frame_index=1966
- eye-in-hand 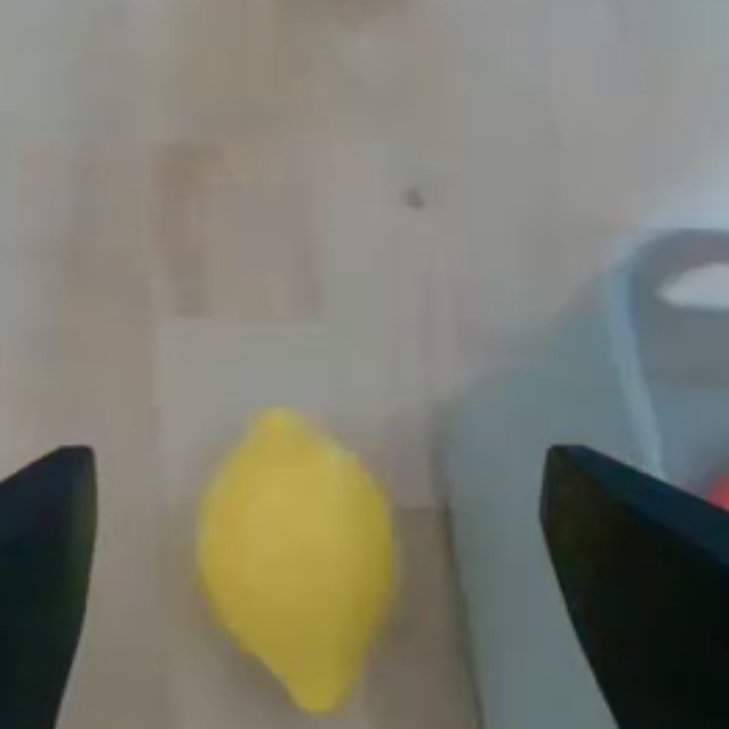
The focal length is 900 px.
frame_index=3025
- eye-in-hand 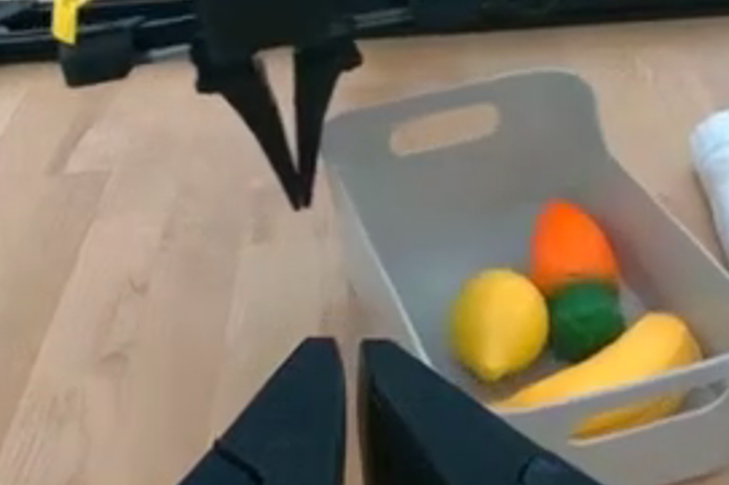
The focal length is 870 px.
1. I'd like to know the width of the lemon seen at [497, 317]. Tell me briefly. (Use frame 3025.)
Looks like 4.4cm.
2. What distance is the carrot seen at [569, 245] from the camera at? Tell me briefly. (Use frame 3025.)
Estimated at 38.9cm.
